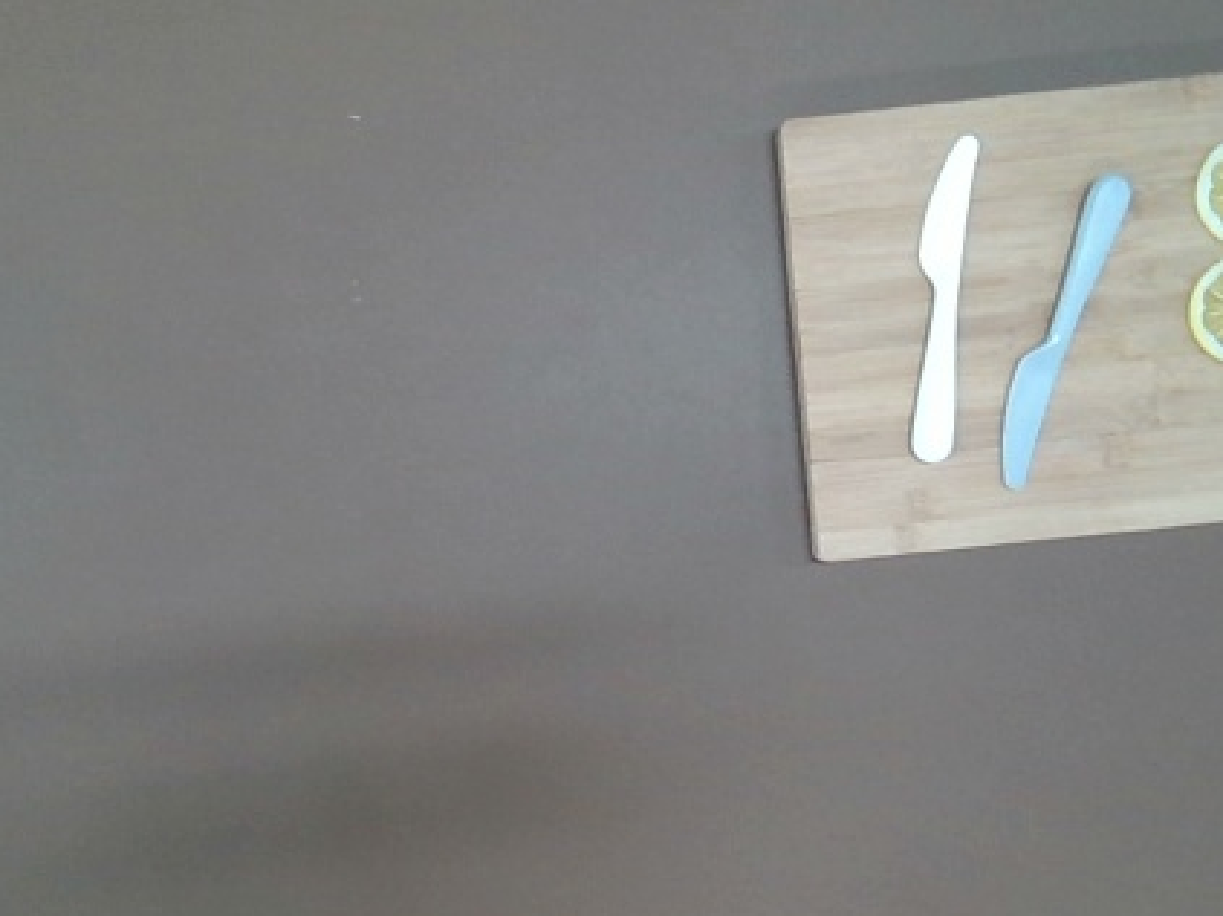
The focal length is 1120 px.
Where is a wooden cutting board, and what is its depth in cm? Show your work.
Location: (1160, 437)
Edge pixels: (1084, 91), (1129, 530)
Span in the image = sqrt((1129 - 1084)**2 + (530 - 91)**2) = 441 px
True span ~ 23.8 cm
Depth = focal length * true span / span in the image = 1120 * 23.8 / 441 = 60.4 cm
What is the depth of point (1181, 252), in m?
0.600
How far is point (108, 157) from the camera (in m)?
0.615
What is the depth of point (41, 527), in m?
0.634
